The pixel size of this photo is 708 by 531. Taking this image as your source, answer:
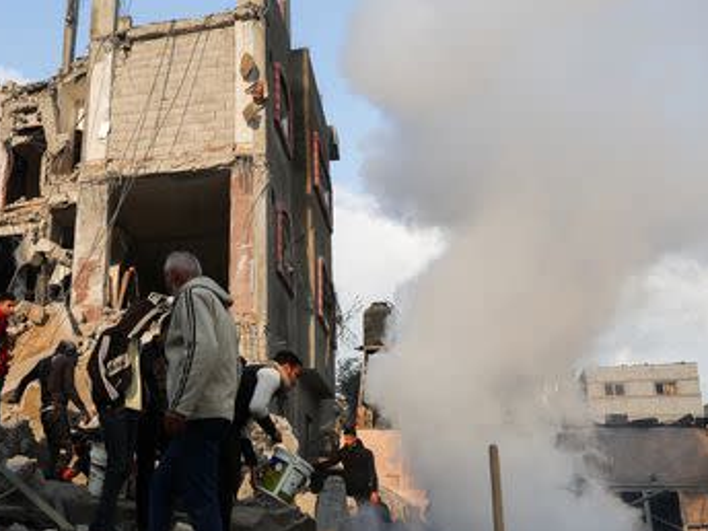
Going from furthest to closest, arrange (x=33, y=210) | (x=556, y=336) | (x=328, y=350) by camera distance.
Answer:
(x=328, y=350)
(x=33, y=210)
(x=556, y=336)

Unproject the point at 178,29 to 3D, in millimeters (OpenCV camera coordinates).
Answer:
(-3653, -4835, 16049)

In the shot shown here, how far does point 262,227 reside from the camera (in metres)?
14.6

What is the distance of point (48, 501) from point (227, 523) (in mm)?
1954

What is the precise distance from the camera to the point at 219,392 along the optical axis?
4.22 m

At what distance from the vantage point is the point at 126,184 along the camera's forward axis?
15.1 m

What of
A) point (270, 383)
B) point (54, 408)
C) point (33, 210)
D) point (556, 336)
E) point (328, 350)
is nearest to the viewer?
point (270, 383)

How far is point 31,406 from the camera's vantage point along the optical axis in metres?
12.3

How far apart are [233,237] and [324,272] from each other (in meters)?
7.10

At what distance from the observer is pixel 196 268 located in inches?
188

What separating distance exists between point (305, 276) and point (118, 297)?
5224mm

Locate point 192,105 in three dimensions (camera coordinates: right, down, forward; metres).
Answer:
(-3.25, -3.17, 15.53)

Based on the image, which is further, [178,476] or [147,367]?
[147,367]

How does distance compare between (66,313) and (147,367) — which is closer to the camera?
(147,367)

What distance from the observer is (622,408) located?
50.2m

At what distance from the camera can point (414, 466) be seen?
14030 mm

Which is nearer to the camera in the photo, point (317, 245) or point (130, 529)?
point (130, 529)

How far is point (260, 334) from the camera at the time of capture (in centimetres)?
1384

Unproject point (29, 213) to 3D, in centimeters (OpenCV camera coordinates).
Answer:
(-785, -130, 1807)

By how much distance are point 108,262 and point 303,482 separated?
8485mm

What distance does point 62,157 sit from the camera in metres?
17.2

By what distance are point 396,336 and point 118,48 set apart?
325 inches

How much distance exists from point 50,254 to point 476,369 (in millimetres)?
9386
